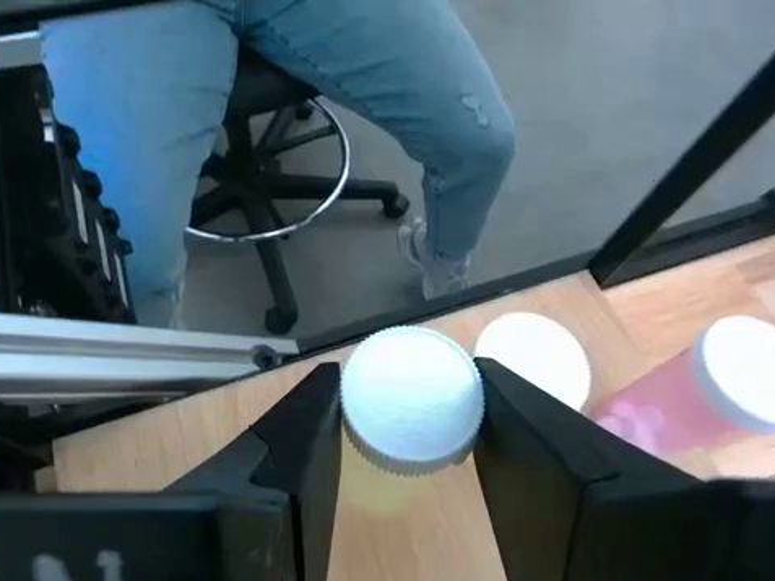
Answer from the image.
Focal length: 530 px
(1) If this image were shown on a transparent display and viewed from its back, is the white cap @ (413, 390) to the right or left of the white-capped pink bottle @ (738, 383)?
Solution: right
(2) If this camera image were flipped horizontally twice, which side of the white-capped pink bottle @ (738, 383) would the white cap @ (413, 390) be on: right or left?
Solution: left
